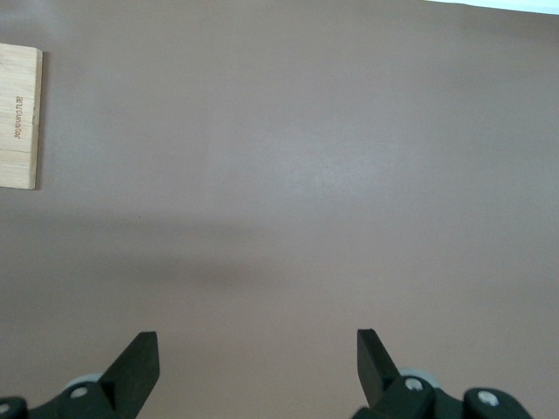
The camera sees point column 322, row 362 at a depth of 62.0 centimeters.
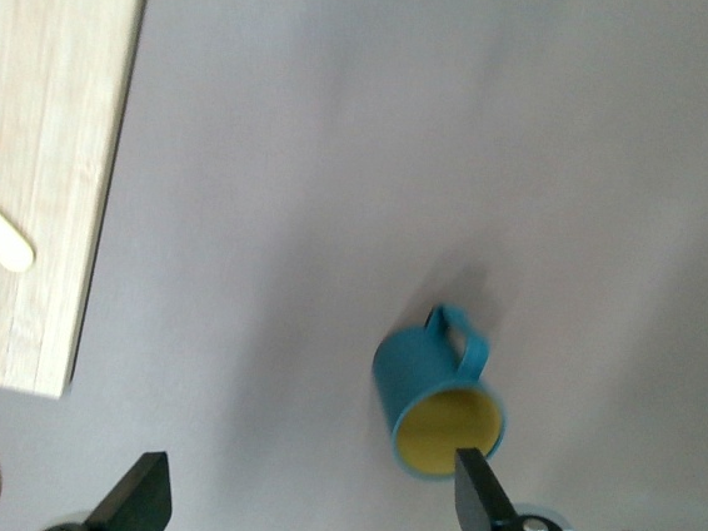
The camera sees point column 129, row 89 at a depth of 31.1 centimeters.
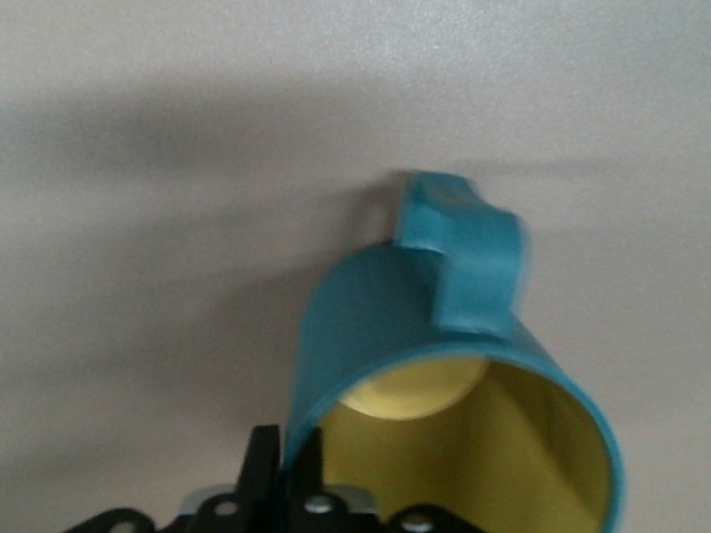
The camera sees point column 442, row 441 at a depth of 20.2 centimeters.
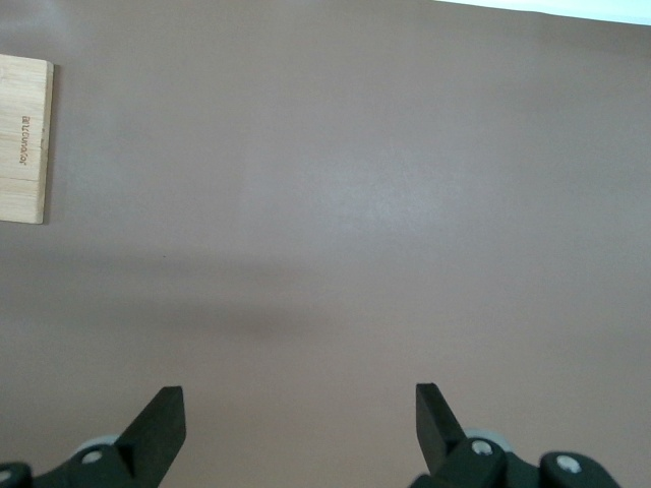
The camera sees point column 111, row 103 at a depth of 58.6 centimeters.
